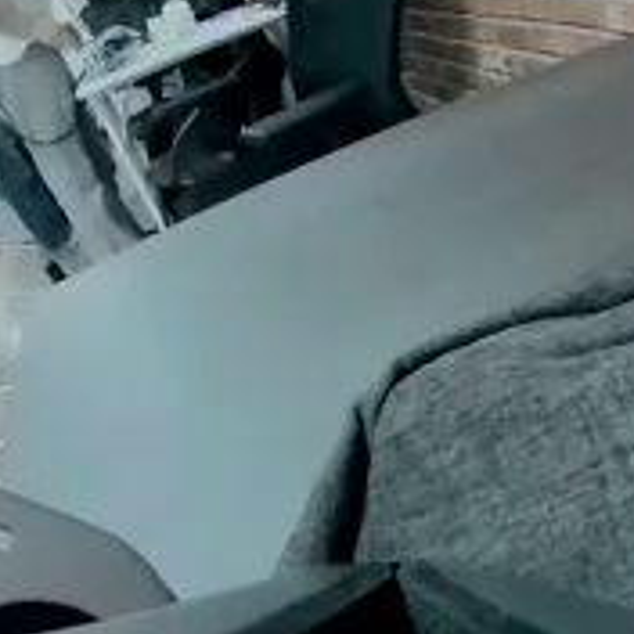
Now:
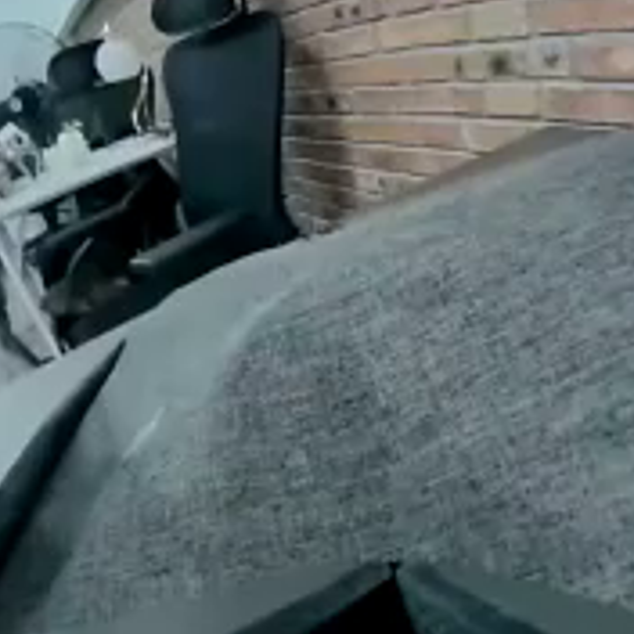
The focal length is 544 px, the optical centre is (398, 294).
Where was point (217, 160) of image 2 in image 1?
[329, 33]
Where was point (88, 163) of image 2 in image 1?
[193, 35]
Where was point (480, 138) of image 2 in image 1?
[628, 17]
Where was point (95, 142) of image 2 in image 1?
[201, 13]
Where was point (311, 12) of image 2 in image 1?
out of view
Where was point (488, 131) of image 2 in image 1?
out of view
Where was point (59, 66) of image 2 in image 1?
out of view
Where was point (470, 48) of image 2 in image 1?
out of view
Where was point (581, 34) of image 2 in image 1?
out of view
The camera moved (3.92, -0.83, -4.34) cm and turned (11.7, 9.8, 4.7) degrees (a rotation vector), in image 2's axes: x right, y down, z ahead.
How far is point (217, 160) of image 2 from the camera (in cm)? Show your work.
In image 1: (329, 33)
Lens distortion: too large to triangulate
Estimated depth ≈ 127.0 cm
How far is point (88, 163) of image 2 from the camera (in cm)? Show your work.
In image 1: (193, 35)
Lens distortion: too large to triangulate
Estimated depth ≈ 164.2 cm
